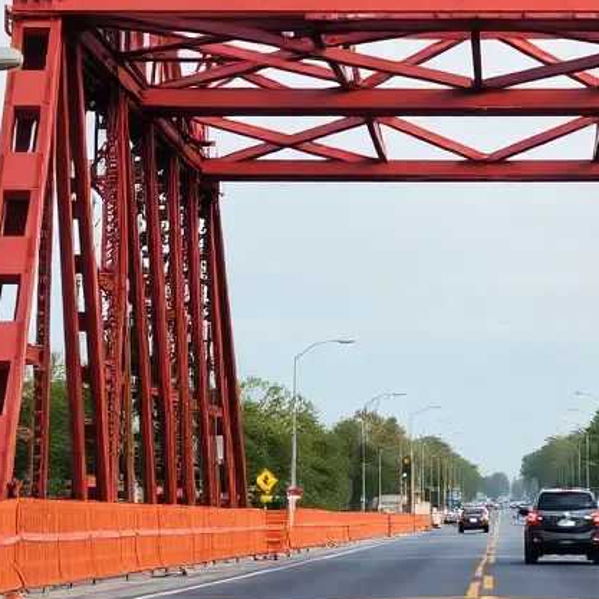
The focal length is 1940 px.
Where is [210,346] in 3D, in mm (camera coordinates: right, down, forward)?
(-2260, 1213, 49732)

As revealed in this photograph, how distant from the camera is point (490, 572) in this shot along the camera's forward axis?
37.4m

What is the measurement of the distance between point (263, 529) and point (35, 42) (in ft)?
79.9

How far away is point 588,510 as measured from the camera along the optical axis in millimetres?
42509

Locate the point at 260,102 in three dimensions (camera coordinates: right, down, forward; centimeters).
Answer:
(-74, -380, 3775)

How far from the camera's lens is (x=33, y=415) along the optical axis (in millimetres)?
33549

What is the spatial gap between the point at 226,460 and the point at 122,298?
14.2 metres

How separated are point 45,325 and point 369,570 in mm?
9214

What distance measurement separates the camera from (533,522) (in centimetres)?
4245

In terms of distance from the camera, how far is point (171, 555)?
39.8 metres

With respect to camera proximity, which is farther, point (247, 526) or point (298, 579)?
point (247, 526)

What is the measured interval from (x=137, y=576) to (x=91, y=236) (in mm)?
6671

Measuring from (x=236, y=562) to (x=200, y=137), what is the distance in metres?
10.8

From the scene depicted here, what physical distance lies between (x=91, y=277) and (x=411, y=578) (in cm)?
793

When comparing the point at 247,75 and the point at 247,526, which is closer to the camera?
the point at 247,75

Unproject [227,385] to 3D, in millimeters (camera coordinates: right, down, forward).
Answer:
(-1844, 2226, 50228)

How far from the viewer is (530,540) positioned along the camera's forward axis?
42564 millimetres

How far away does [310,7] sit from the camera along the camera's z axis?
30861 mm

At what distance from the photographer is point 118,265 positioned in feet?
127

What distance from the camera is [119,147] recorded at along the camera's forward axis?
38.3m
